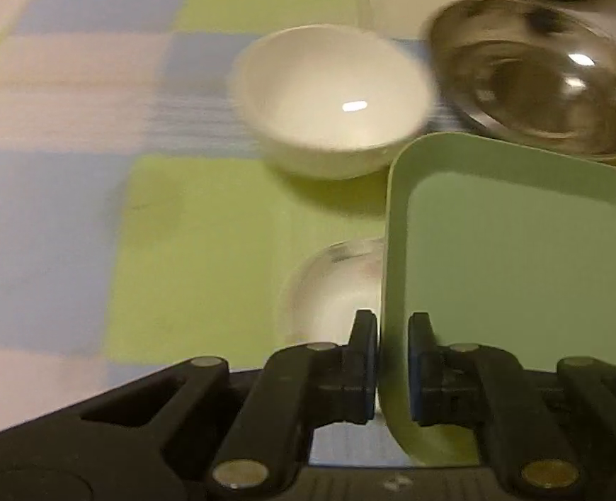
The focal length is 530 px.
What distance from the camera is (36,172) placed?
34.1 cm

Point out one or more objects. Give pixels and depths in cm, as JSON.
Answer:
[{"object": "worktop", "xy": [21, 228], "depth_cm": 31.6}, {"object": "white bowl", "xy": [333, 111], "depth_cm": 36.1}, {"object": "green square plate", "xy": [534, 271], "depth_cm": 18.7}, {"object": "small flowered dish", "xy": [333, 292], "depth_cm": 30.3}]

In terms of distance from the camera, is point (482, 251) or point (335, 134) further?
point (335, 134)

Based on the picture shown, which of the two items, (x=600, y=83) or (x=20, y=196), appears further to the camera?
(x=600, y=83)

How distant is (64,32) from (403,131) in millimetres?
334

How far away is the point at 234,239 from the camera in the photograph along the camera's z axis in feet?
1.068

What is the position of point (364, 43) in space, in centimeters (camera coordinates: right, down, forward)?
(3.8, -14.6, 35.2)

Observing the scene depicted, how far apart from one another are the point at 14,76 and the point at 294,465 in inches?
17.73

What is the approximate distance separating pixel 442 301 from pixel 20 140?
0.335 m

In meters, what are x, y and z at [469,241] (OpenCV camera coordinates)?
(0.060, -0.003, 0.193)

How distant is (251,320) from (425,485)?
240mm

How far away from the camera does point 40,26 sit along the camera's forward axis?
432mm

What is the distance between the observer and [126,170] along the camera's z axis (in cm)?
34.8

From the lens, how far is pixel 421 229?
195 millimetres

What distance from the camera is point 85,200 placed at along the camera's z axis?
33.2cm

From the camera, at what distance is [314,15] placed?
46.4cm

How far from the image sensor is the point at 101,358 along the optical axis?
27.6cm

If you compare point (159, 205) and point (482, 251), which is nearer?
point (482, 251)
